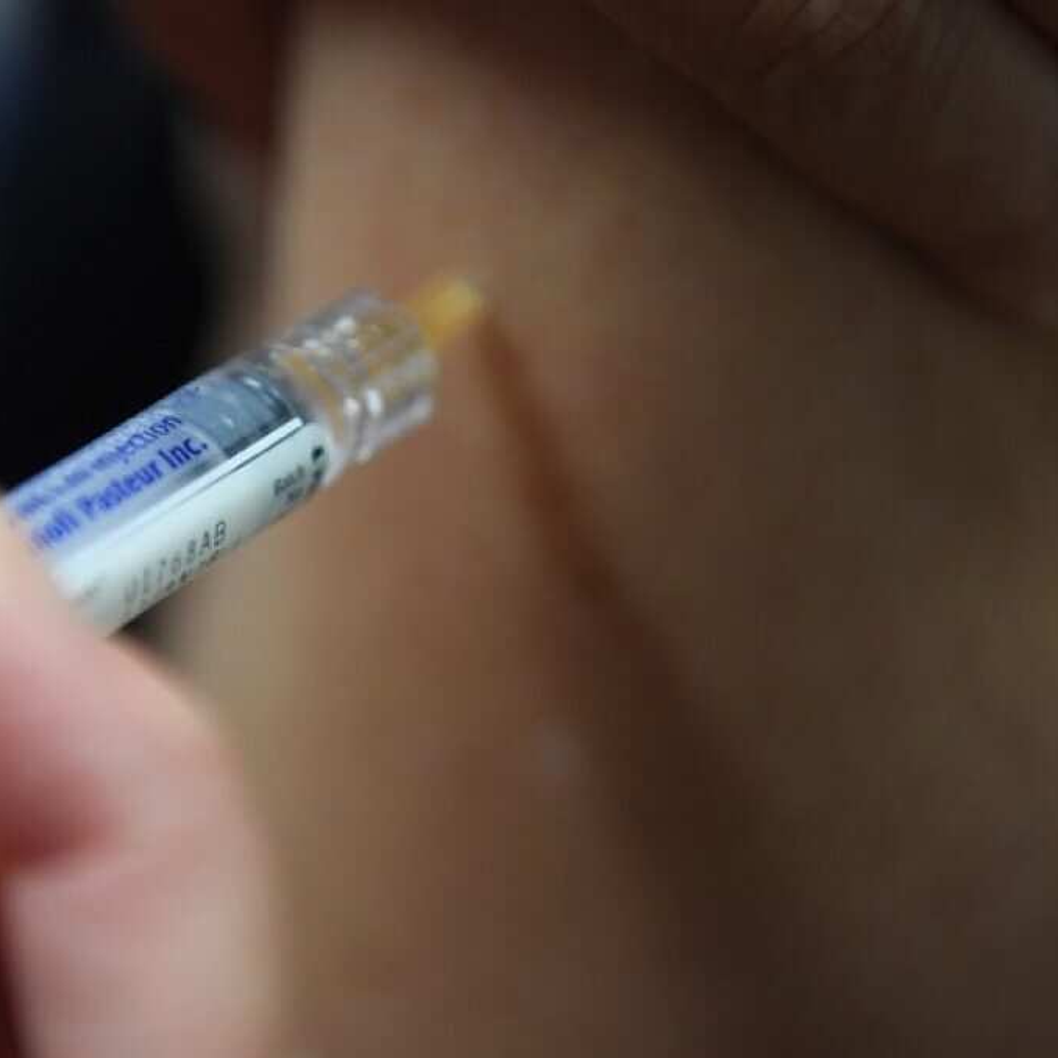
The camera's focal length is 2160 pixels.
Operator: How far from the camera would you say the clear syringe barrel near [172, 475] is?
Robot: The clear syringe barrel near [172, 475] sits about 16 cm away.
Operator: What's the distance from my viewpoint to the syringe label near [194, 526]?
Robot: 16 cm from the camera.
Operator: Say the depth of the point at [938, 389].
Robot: Depth: 18 cm.
